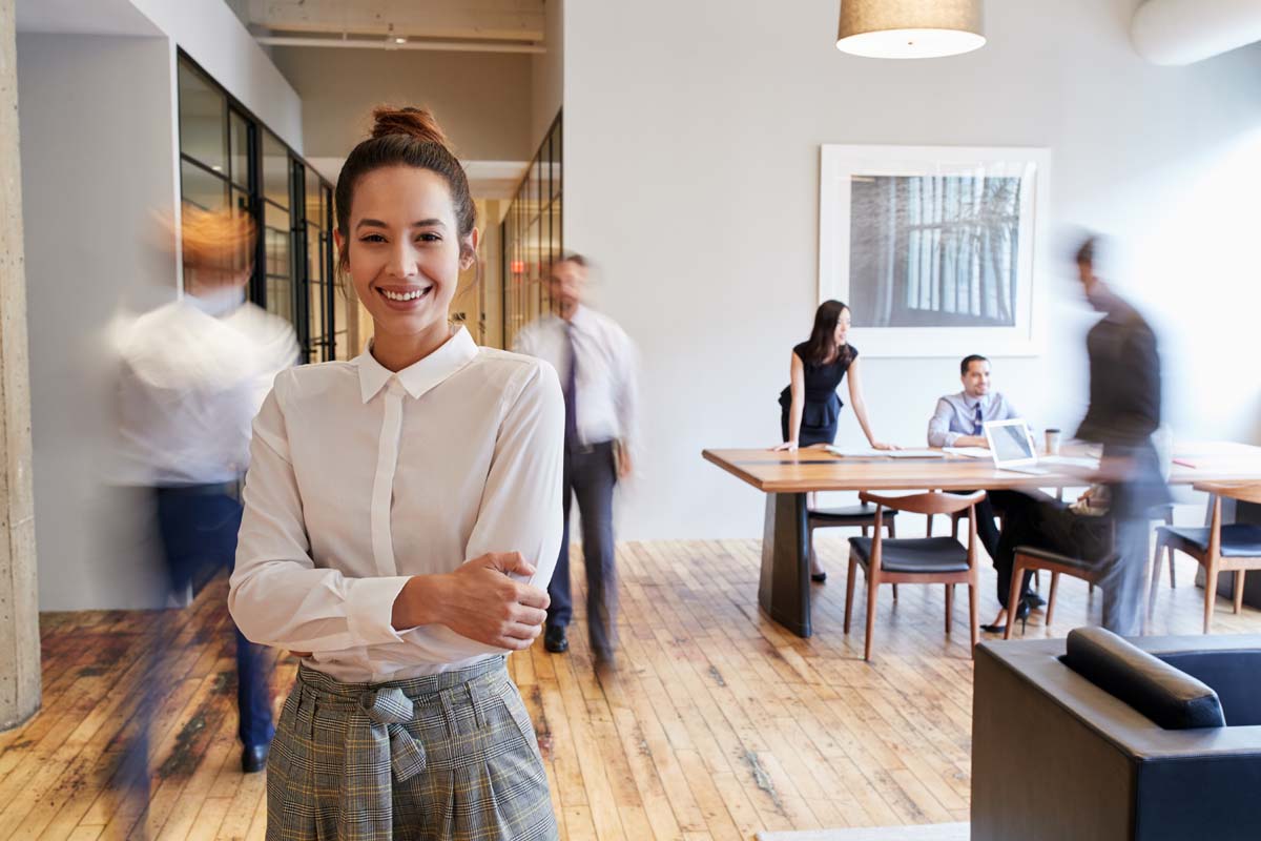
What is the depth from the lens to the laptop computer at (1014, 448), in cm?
528.9
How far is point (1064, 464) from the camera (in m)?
5.52
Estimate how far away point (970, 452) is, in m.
5.76
